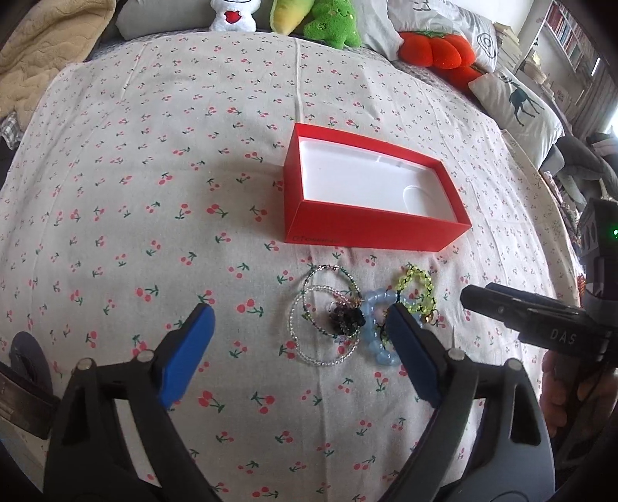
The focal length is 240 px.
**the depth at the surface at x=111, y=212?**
About 16.7cm.

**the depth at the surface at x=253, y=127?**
About 24.7cm.

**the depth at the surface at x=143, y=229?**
About 16.8cm.

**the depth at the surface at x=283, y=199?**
About 21.6cm.

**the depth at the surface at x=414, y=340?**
About 7.8cm.

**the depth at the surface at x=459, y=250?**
About 24.1cm.

